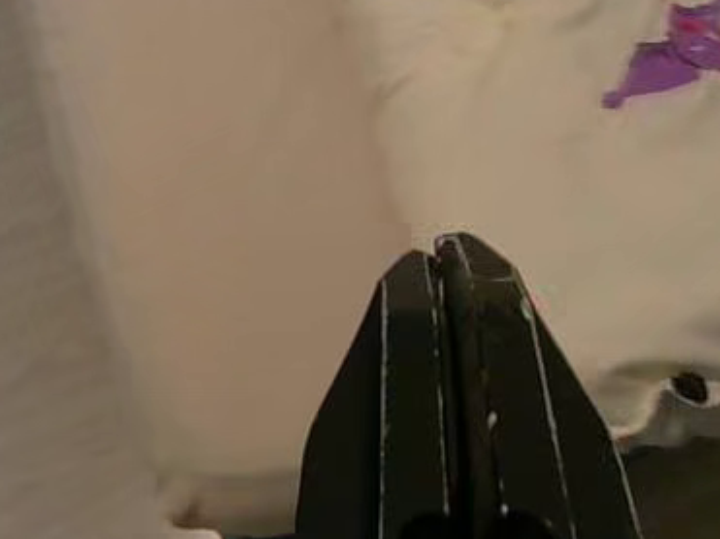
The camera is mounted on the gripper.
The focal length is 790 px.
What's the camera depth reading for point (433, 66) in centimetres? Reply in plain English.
That's 48.1cm.
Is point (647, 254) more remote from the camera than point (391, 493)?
Yes.
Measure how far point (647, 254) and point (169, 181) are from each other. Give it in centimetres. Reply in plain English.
About 33.4cm.
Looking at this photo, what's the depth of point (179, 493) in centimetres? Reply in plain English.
Approximately 51.0cm.
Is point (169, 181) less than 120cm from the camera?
Yes.
